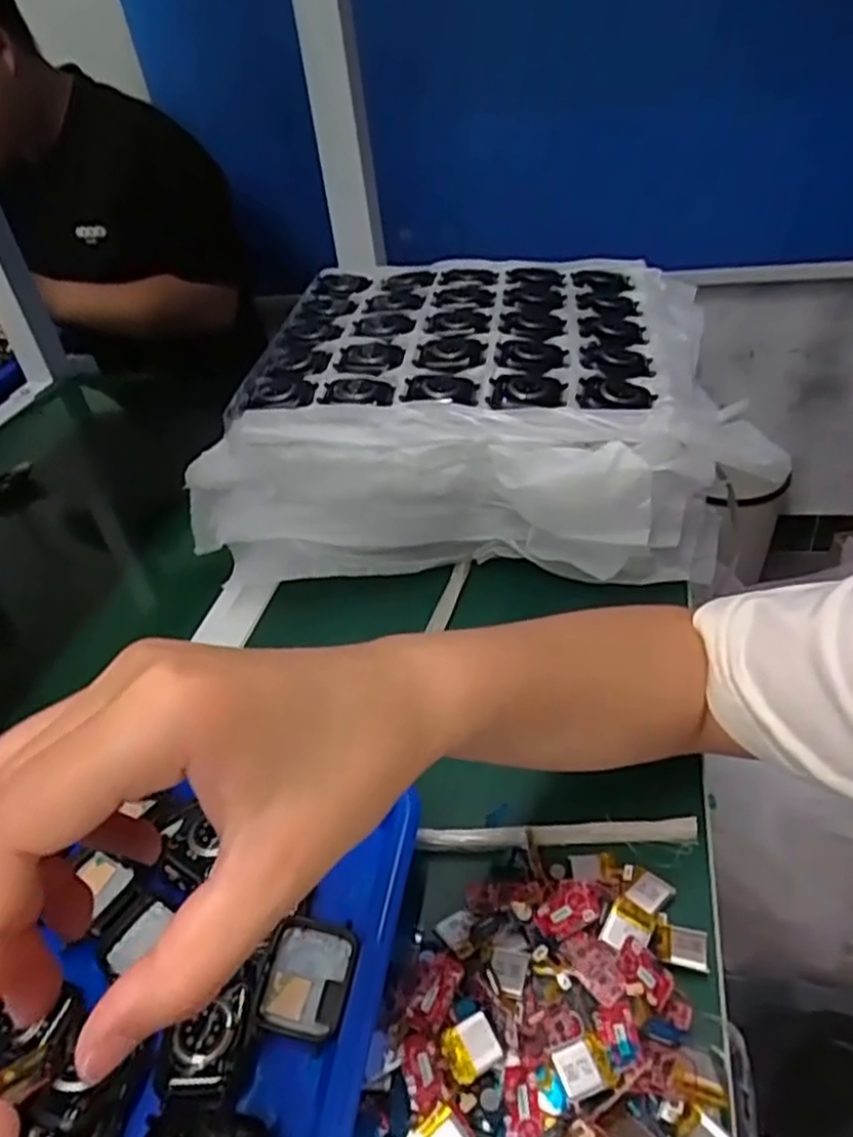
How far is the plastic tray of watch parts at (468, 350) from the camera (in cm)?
52.1
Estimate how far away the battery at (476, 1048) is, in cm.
27.7
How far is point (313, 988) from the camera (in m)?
0.29
